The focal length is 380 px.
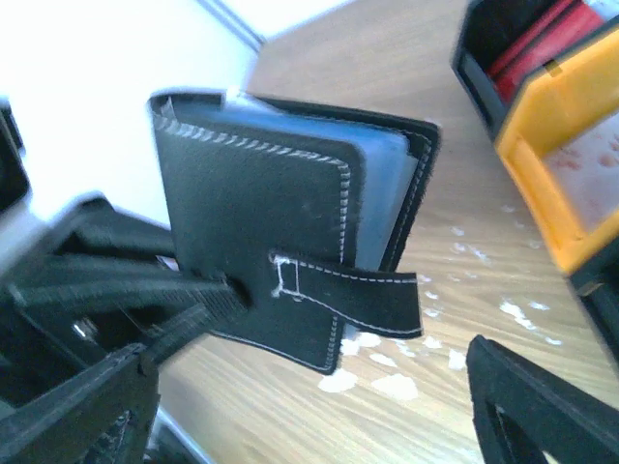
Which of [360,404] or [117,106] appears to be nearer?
[360,404]

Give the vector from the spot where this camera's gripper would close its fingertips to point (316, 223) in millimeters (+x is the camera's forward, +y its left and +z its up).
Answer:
(12, -1, 36)

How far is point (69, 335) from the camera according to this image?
150 mm

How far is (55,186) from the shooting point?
0.61 m

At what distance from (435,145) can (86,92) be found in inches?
27.27

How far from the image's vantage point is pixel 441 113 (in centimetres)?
40.6

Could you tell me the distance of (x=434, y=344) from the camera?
0.33m

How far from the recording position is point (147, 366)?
0.10 metres

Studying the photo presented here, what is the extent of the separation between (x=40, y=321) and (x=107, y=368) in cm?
9.0

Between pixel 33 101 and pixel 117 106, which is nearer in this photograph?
pixel 33 101

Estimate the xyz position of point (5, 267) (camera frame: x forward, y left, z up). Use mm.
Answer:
(146, 119, -13)

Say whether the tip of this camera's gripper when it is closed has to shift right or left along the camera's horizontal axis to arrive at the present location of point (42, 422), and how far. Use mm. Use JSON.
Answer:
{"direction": "left", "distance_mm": 44}

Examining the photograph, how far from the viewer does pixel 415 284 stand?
115 mm

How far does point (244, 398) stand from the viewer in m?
0.46

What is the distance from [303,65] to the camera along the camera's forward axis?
64.3 cm

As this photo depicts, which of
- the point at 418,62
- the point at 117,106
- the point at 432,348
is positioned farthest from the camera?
the point at 117,106

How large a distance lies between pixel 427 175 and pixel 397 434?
0.28 m

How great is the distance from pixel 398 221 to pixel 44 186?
663 mm

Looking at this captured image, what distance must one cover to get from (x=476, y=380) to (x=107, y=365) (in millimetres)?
89

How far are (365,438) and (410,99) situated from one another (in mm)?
365

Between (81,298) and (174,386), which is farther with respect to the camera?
(174,386)

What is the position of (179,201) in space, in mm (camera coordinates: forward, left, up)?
(123, 43, 10)

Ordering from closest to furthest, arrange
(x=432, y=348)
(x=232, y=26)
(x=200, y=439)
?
(x=432, y=348), (x=200, y=439), (x=232, y=26)

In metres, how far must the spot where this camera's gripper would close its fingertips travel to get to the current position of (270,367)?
0.38

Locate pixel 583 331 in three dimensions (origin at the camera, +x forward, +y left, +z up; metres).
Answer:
(0.258, -0.188, -0.067)

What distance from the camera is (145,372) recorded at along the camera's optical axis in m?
0.10

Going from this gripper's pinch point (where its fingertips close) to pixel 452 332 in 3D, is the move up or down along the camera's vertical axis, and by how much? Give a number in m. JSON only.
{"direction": "down", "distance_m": 0.050}
